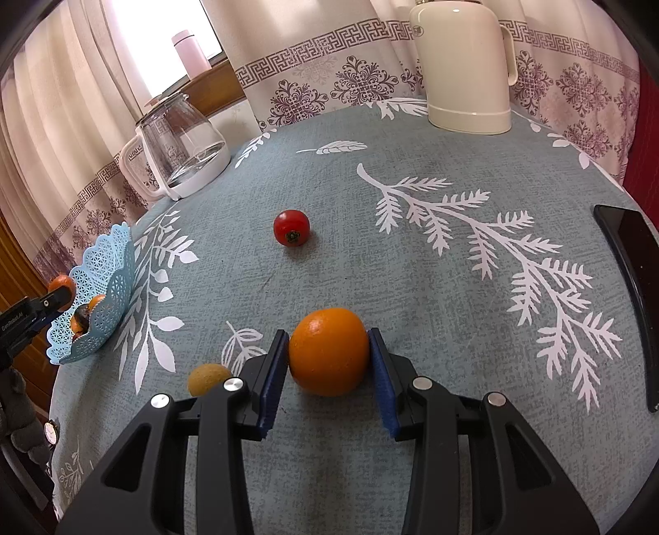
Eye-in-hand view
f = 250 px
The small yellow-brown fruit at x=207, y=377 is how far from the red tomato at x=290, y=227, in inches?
4.7 in

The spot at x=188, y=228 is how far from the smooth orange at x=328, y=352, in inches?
11.1 in

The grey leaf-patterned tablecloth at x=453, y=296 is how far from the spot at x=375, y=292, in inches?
1.8 in

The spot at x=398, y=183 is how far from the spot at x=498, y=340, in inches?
6.1 in

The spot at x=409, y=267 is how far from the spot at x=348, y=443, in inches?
4.1 in

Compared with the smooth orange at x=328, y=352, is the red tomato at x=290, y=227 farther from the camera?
Yes

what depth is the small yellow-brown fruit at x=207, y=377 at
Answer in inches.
4.7 in

